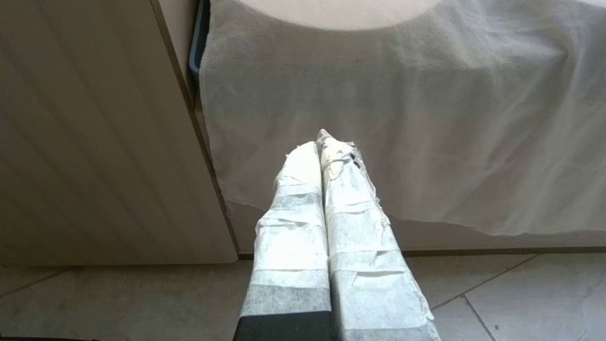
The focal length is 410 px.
<question>How far away does the spot at x=240, y=124 sit from the point where this was shot?</question>
<answer>0.393 m</answer>
<question>So how far away from us is the spot at x=190, y=202 in this picture?</question>
<answer>0.503 m</answer>
<question>Find the real distance, not the image one, between the spot at x=584, y=228 and the spot at x=115, y=297.</question>
<answer>0.756 m</answer>
<question>Give the depth of the spot at x=283, y=44 relative to the camera.</question>
<answer>0.339 m</answer>
<question>Work out whether the spot at x=584, y=228 or the spot at x=355, y=86 is the more distant one.</question>
<answer>the spot at x=584, y=228</answer>
